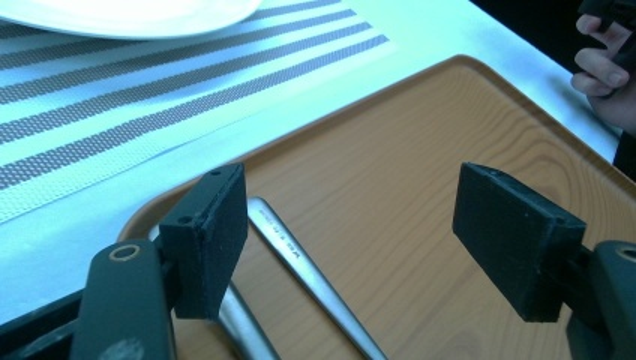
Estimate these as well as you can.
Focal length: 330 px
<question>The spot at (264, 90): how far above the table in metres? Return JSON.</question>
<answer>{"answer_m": 0.000}</answer>
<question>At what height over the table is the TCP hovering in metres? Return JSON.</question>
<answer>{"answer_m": 0.063}</answer>
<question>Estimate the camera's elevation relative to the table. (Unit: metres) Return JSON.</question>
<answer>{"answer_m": 0.145}</answer>
